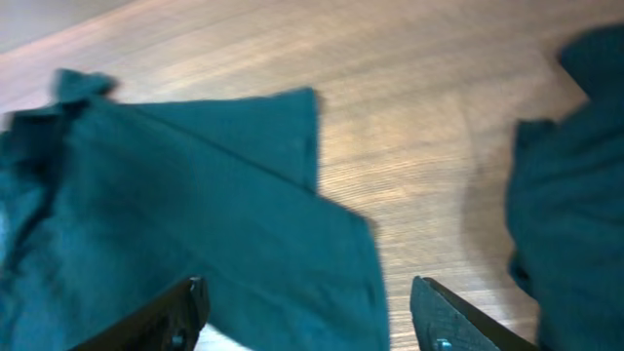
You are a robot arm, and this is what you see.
gap fingertips the long dark cloth garment seen at (x=159, y=193) (centimeters):
34.2
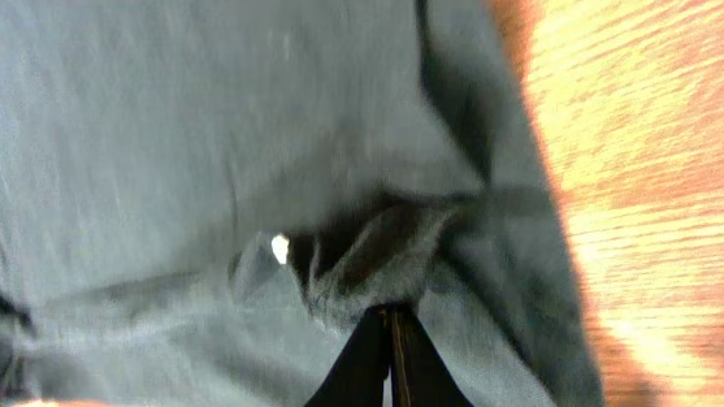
gap fingertips the long dark cloth garment seen at (x=243, y=90) (centimeters):
8.5
